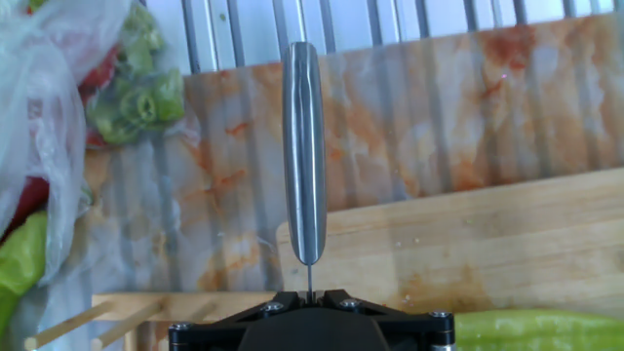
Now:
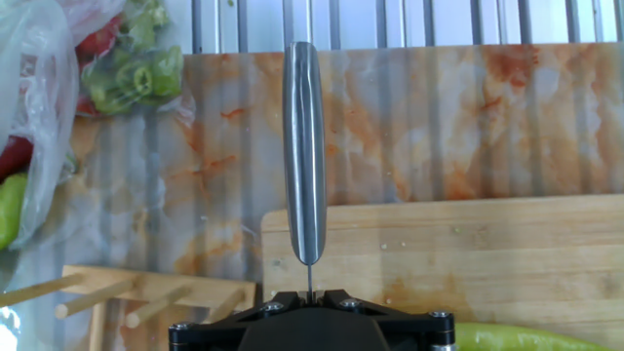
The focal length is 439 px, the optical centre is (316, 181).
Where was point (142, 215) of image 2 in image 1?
[161, 238]
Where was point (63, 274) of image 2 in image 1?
[93, 304]
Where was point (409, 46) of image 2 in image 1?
[404, 40]
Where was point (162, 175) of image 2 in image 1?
[175, 198]
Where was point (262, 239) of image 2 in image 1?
[279, 249]
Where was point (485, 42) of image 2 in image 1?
[479, 27]
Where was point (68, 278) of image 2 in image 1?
[98, 307]
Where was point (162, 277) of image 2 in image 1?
[186, 296]
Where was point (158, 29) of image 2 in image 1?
[155, 53]
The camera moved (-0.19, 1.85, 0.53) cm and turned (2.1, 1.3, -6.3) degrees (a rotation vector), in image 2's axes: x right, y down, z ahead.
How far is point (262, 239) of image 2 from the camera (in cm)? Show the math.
In image 1: (279, 249)
Lens distortion: small
Corrected for the turn = (279, 249) rotated by (-2.1, -1.3, 6.3) degrees = (261, 261)
Parallax in y = 261 - 239 = 22 px
Pixels from centre = 261 - 181 = 80 px
Depth = (focal length * move down - pixels from centre * move ahead) / parallax = (439 * 1.85 - 80 * 0.53) / 22 = (812.15 - 42.4) / 22 = 769.75 / 22 = 35.0 cm
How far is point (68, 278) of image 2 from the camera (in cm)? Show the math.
In image 1: (98, 307)
Lens distortion: small
Corrected for the turn = (98, 307) rotated by (-2.1, -1.3, 6.3) degrees = (69, 300)
Parallax in y = 300 - 278 = 22 px
Pixels from centre = 300 - 181 = 119 px
Depth = (focal length * move down - pixels from centre * move ahead) / parallax = (439 * 1.85 - 119 * 0.53) / 22 = (812.15 - 63.07) / 22 = 749.08 / 22 = 34.0 cm
